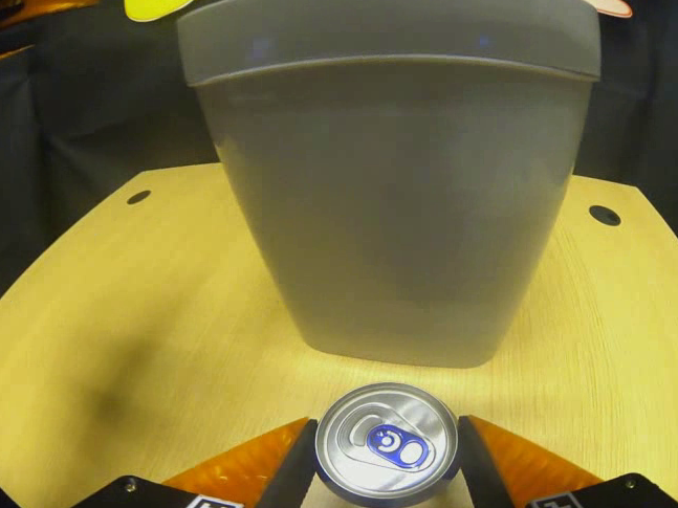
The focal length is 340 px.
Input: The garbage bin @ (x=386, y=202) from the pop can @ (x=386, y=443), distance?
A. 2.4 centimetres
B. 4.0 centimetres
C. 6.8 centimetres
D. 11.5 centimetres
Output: D. 11.5 centimetres
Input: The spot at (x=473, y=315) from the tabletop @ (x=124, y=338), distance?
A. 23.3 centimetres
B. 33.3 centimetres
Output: B. 33.3 centimetres
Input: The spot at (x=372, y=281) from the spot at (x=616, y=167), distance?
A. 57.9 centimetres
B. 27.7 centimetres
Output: A. 57.9 centimetres
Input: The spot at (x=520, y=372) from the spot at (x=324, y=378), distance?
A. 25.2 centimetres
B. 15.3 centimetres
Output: B. 15.3 centimetres
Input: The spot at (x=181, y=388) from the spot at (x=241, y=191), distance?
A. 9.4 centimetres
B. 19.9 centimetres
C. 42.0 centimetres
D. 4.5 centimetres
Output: B. 19.9 centimetres
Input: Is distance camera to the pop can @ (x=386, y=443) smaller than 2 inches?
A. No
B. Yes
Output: A. No
